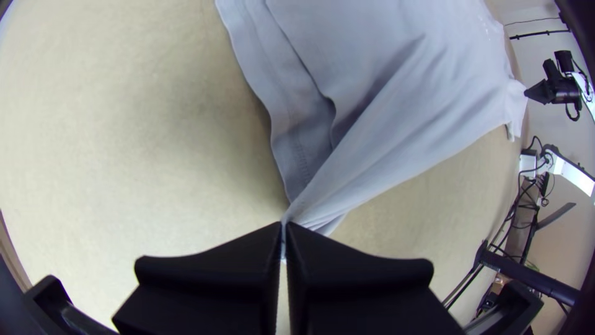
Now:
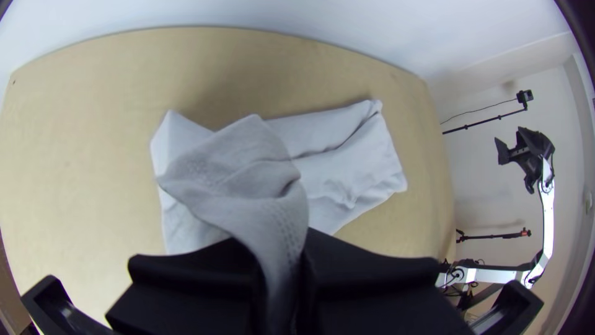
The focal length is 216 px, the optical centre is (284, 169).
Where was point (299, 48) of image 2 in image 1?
out of view
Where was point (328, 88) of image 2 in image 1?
out of view
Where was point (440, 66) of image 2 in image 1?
out of view
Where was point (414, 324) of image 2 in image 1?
on the gripper
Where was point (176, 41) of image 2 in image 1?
out of view
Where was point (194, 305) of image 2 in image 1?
on the gripper
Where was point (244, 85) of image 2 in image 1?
out of view
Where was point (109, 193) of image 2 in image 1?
out of view
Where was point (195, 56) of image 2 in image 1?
out of view
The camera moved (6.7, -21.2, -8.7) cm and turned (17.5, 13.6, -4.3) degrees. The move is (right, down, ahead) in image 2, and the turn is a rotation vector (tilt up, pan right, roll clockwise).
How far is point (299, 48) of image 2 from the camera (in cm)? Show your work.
In image 1: out of view, so can't triangulate
Depth by eye ~ 35.6 cm
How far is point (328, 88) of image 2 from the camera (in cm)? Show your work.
In image 1: out of view, so can't triangulate
Depth by eye ~ 37.3 cm
